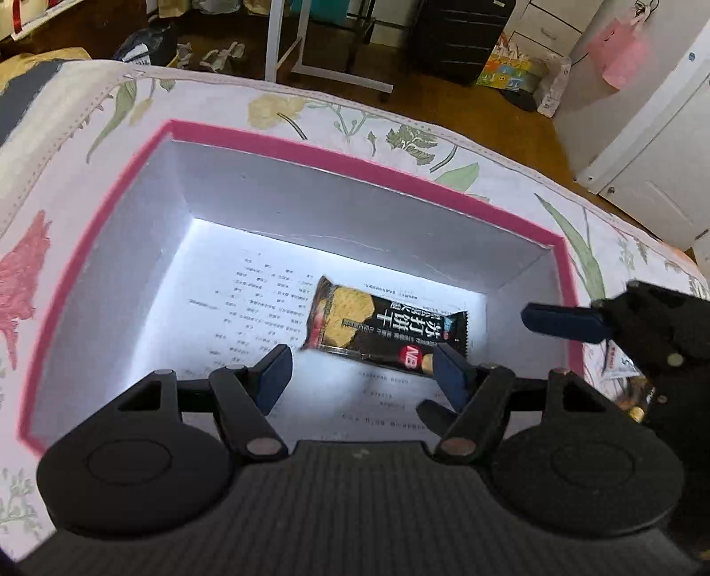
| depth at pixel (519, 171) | 40 cm. |
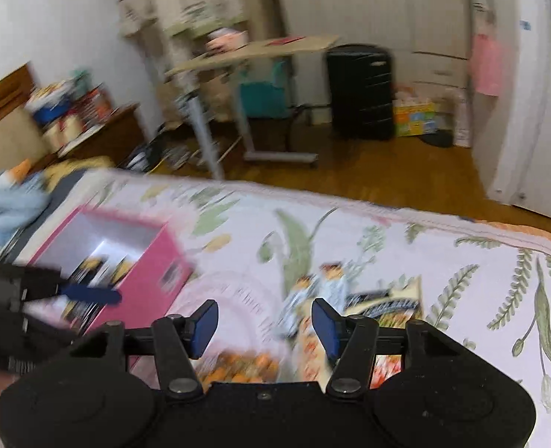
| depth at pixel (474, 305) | 29 cm. |
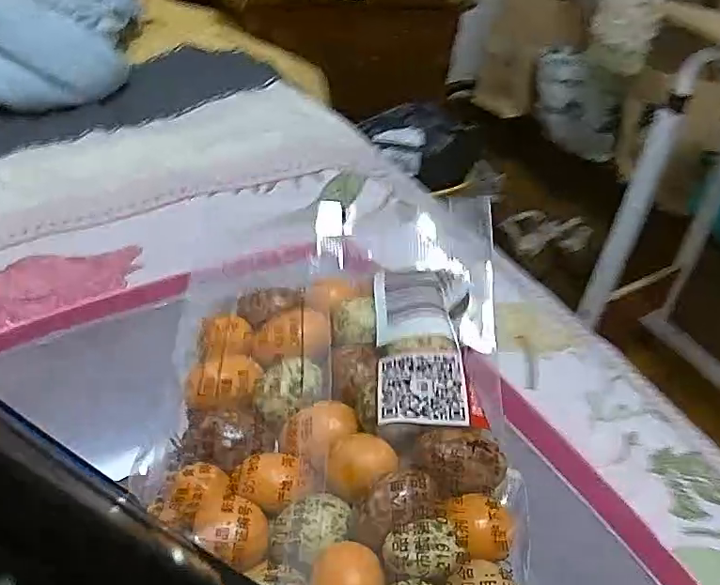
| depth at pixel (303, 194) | 66 cm. |
